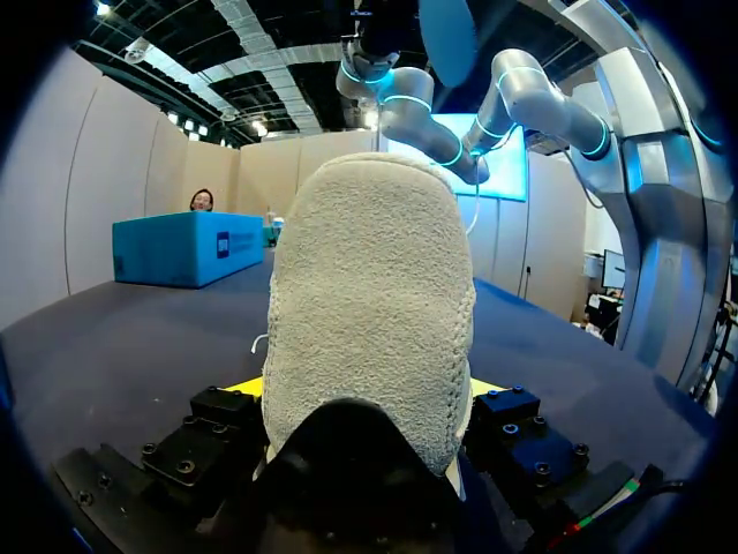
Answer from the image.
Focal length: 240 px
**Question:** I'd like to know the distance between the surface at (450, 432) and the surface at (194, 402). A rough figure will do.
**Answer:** 94 mm

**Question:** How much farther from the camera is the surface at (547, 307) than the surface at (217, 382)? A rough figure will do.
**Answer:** 1947 mm

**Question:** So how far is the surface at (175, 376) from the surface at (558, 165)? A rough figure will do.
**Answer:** 3032 mm

